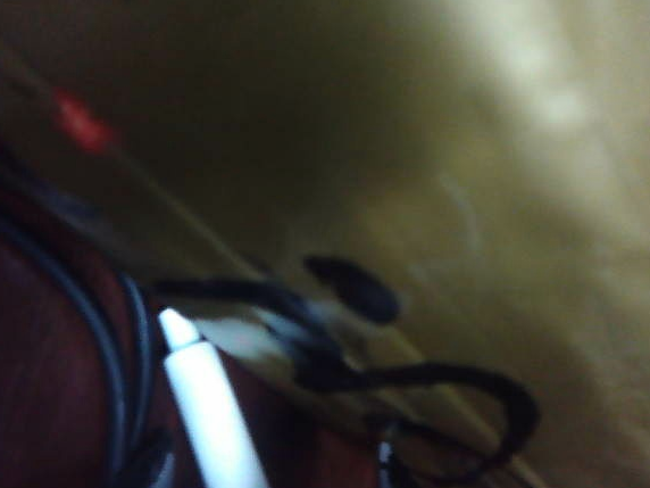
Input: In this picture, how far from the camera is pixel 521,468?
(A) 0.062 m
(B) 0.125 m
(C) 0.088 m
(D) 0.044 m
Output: (C) 0.088 m
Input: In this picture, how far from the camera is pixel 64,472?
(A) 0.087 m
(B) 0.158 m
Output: (A) 0.087 m
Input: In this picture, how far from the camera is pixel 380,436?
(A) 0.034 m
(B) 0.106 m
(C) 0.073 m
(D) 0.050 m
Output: (B) 0.106 m
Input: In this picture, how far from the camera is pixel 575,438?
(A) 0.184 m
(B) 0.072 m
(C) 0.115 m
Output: (B) 0.072 m
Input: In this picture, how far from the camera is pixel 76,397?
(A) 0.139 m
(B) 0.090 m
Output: (B) 0.090 m
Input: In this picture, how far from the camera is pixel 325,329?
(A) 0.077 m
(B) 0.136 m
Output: (A) 0.077 m
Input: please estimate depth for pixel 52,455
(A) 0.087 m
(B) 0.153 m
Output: (A) 0.087 m
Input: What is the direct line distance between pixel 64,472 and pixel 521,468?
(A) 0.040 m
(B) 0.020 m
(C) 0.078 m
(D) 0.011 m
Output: (C) 0.078 m
